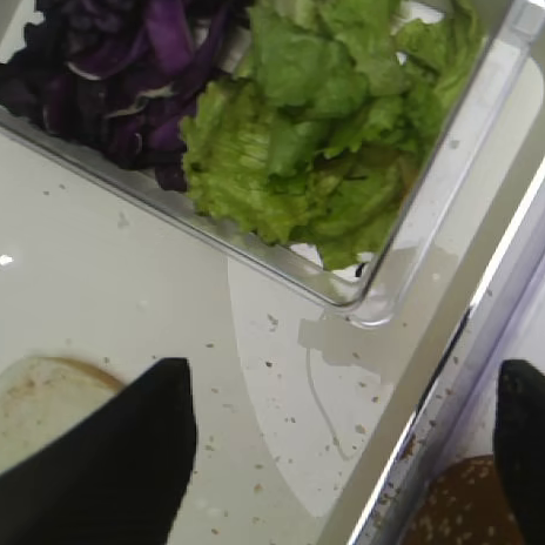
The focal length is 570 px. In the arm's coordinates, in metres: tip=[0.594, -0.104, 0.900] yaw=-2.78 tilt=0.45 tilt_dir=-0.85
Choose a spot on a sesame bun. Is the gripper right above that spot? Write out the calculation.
Sesame bun: at (464, 510)
Spot straight below the gripper: (392, 335)
Error right in the image ~ 0.027 m
Error up in the image ~ -0.045 m
Image right, in the arm's axes = (cos(yaw), sin(yaw)) = (cos(-2.78), sin(-2.78)) = (-0.935, -0.354)
Image up, in the arm's axes = (-sin(yaw), cos(yaw)) = (0.354, -0.935)
Move = error right * image right + error up * image up = 0.027 * (-0.935, -0.354) + (-0.045) * (0.354, -0.935) = (-0.041, 0.033) m
New position = tip + move = (0.594, -0.104) + (-0.041, 0.033) = (0.553, -0.071) m
Distance to move = sqrt((-0.041)**2 + 0.033**2) = 0.053 m
Lined up (within 0.02 m)? 0.053 >= 0.02, so no
